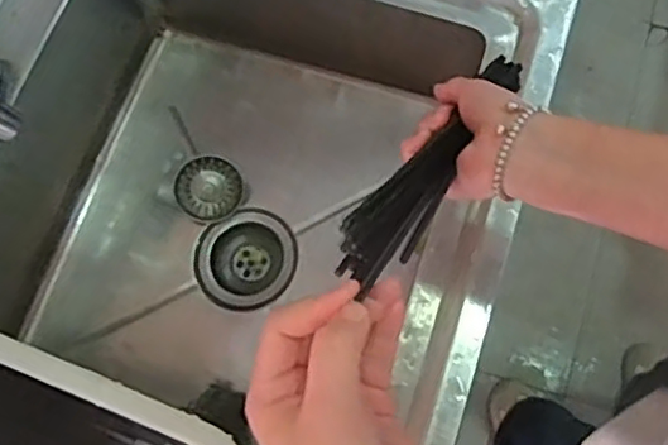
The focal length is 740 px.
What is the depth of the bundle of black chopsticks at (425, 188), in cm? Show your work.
Edge pixels: (521, 78), (339, 276)
True size ≈ 17.4 cm
Apparent size = √((521 - 339)² + (276 - 78)²) = 269 px
Depth = focal length · true size / apparent size = 740 · 17.4 / 269 = 47.9 cm
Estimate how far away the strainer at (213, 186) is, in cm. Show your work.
Edge pixels: (172, 190), (245, 190)
True size ≈ 8.2 cm
Apparent size = 245 - 172 = 73 px
Depth = focal length · true size / apparent size = 740 · 8.2 / 73 = 83.1 cm
